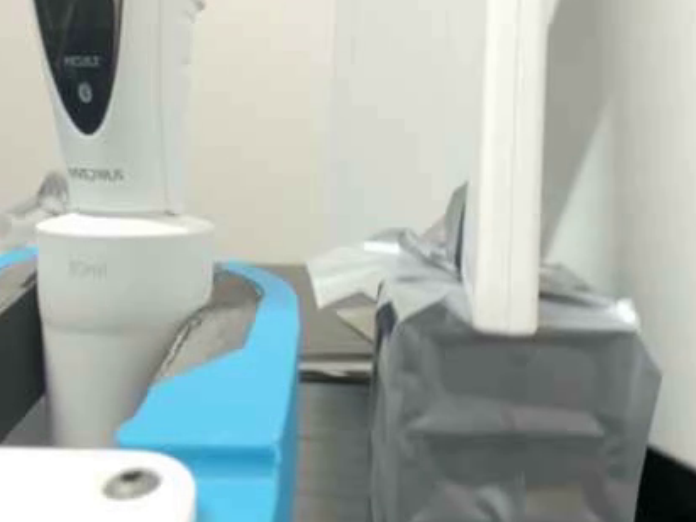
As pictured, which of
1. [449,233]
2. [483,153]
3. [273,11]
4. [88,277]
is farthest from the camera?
[273,11]

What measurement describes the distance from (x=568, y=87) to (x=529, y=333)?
15.4 cm

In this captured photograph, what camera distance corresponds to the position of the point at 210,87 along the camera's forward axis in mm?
1040

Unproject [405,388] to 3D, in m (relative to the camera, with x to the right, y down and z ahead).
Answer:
(0.021, 0.045, 0.265)

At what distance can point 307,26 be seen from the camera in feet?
3.323

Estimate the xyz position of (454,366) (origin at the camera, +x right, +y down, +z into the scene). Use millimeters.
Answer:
(38, 38, 264)

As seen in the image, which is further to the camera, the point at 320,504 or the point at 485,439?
the point at 320,504

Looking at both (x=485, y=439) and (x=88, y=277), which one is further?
(x=485, y=439)

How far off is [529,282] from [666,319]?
0.327 feet

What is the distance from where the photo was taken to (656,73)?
0.302 metres

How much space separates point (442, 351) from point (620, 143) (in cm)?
13.5

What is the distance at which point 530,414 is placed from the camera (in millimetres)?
270

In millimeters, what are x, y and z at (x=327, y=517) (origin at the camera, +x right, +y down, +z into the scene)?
(-9, 118, 351)

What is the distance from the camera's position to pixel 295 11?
100.9cm

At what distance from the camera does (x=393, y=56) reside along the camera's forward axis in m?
0.464

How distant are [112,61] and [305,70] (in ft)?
3.124

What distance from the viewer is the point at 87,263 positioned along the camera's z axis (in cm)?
10.7

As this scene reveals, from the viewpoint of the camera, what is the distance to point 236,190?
1067 millimetres

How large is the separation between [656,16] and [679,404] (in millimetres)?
162

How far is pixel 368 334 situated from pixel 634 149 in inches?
11.69

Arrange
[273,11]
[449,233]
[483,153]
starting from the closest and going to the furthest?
1. [483,153]
2. [449,233]
3. [273,11]

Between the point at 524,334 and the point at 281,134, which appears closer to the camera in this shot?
the point at 524,334

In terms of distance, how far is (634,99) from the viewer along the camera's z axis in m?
0.313
